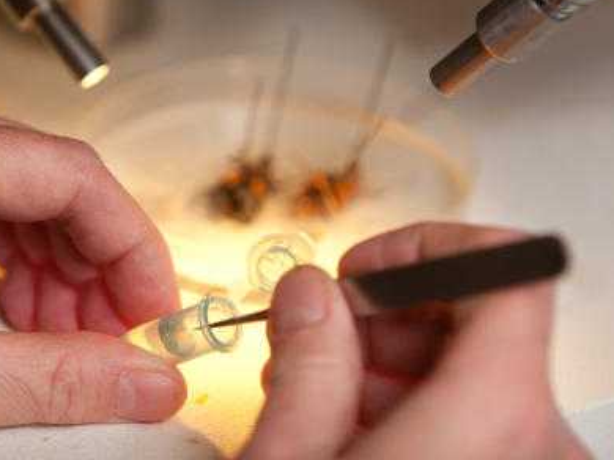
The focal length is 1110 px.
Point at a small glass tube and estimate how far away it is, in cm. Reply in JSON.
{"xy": [189, 331], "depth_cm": 21.8}
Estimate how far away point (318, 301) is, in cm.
18.7
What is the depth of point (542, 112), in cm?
30.7
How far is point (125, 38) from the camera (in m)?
0.330
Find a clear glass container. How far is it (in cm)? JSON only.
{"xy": [314, 139], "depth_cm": 30.9}
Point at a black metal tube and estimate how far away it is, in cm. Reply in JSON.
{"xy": [70, 41], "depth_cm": 24.6}
